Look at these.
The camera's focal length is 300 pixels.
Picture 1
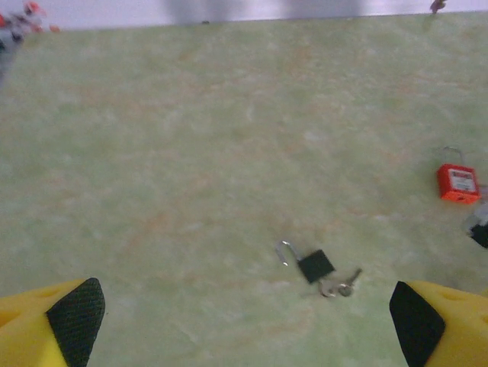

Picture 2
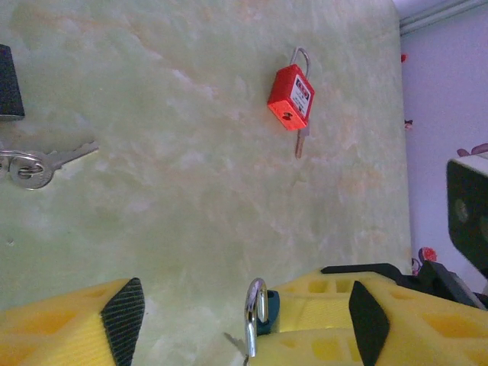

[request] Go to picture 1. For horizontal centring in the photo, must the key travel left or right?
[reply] Left.
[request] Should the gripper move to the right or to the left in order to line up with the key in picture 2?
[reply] Left.
